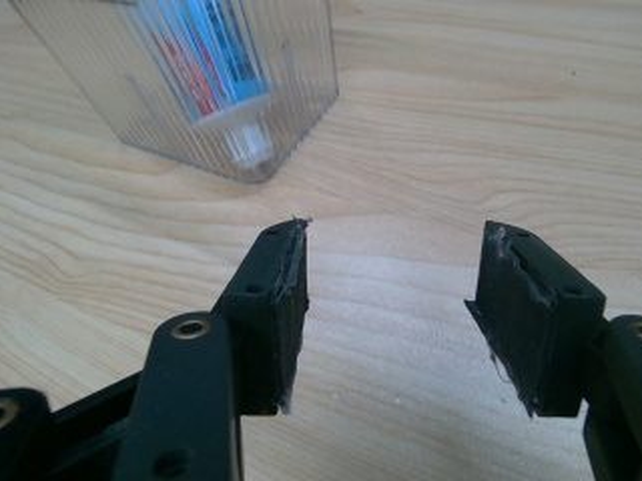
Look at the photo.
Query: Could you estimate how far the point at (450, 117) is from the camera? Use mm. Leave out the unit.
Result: 213
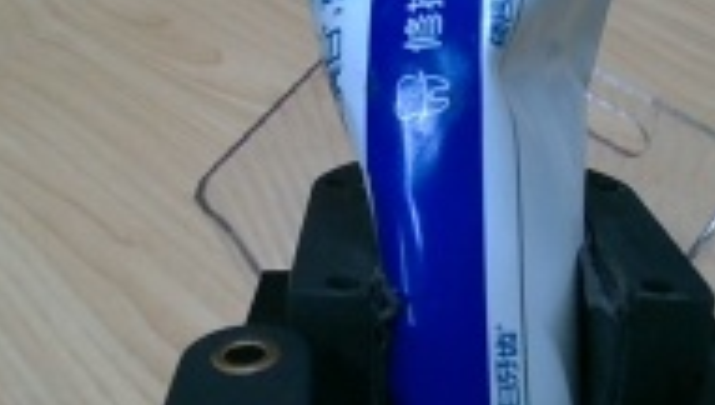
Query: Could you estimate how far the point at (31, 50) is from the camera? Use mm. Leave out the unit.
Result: 412
